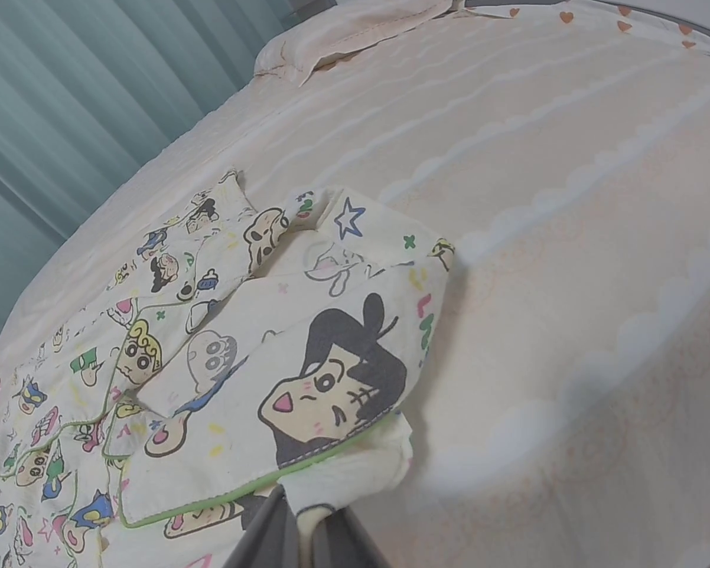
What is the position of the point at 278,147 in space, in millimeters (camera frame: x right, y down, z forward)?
(-86, -165, 348)

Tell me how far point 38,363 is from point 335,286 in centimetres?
43.0

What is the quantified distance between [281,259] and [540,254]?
0.473ft

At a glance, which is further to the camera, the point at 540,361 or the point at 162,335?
the point at 162,335

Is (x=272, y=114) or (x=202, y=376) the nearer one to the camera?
(x=202, y=376)

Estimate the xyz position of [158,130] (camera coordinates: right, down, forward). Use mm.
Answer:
(-909, -778, 1216)

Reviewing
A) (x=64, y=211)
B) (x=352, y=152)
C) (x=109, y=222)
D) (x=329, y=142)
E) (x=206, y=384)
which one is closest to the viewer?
(x=206, y=384)

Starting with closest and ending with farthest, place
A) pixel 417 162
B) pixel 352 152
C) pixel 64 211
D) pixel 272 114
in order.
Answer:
1. pixel 417 162
2. pixel 352 152
3. pixel 272 114
4. pixel 64 211

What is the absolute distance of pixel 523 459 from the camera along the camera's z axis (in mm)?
85

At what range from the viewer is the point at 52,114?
0.90 m

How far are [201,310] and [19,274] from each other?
2.11 metres

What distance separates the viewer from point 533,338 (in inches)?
4.34

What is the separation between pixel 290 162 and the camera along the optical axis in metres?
0.30

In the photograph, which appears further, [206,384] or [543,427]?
[206,384]

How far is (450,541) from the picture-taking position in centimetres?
7.5

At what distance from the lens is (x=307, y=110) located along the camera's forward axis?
1.308ft

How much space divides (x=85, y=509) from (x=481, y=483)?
22.7cm

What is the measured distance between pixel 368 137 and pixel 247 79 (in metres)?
1.44

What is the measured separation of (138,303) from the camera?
0.23 m

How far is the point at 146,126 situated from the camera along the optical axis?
1.18 meters

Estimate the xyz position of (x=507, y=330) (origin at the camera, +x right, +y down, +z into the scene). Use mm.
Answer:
(60, 17, 116)

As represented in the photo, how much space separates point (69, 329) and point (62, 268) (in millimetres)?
579

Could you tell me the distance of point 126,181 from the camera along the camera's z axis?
4.122 ft
